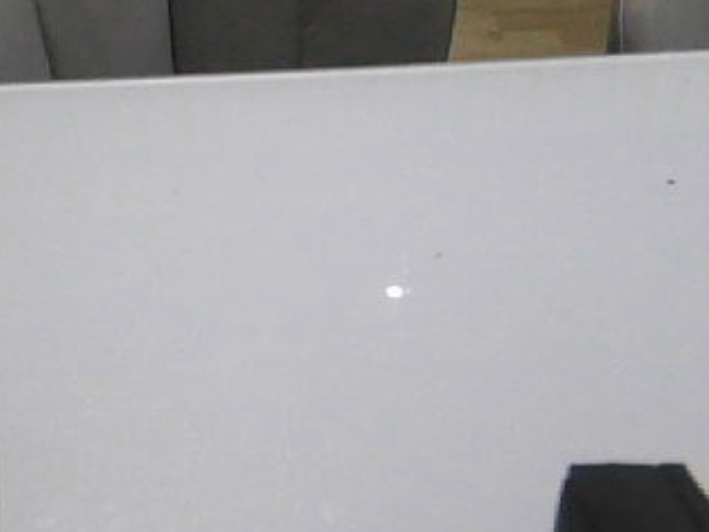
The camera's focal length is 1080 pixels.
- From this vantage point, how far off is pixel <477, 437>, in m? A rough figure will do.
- around 0.49 m
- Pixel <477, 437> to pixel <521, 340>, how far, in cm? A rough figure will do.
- around 7 cm
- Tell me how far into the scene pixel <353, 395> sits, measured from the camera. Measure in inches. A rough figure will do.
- around 20 in
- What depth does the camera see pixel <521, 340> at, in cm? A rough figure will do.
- around 54 cm
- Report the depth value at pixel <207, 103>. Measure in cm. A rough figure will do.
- around 75 cm
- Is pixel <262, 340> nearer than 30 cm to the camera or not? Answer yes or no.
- no
